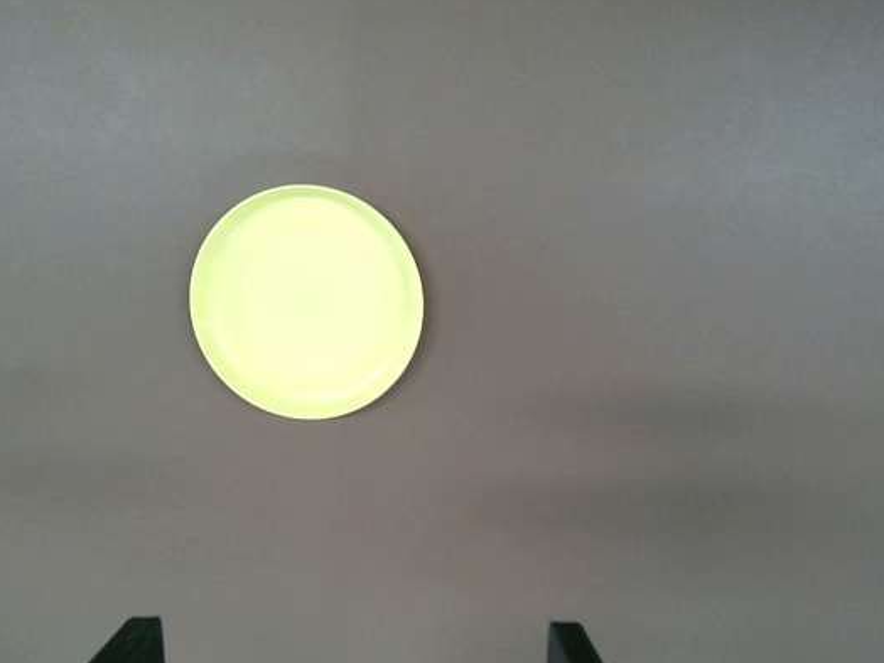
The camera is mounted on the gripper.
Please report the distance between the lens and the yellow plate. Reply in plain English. The yellow plate appears at a camera distance of 53.1 cm.
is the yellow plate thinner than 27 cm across yep
